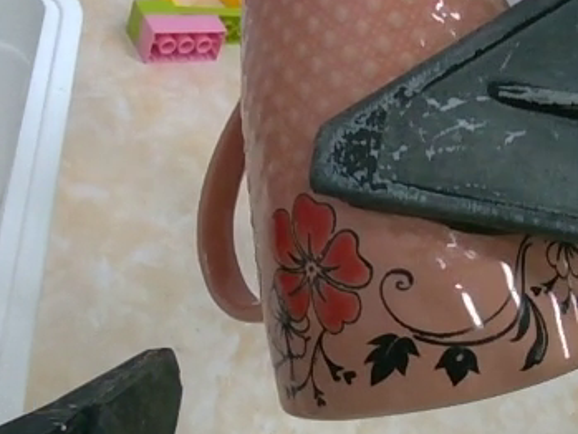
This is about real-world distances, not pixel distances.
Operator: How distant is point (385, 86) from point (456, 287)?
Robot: 3.9 cm
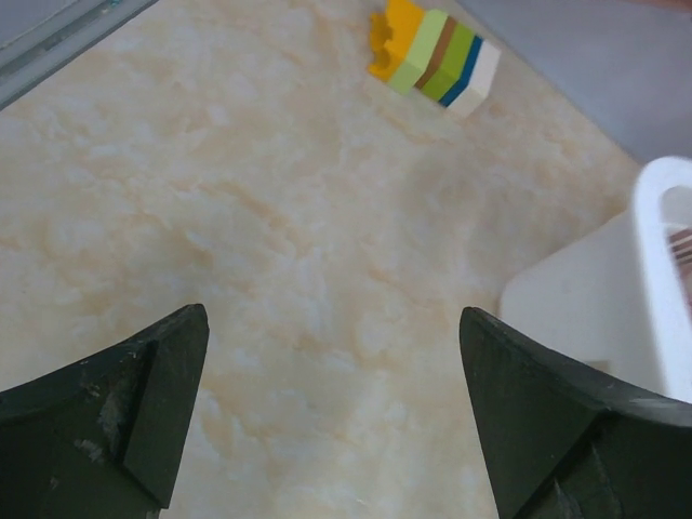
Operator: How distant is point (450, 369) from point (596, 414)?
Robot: 26.2 cm
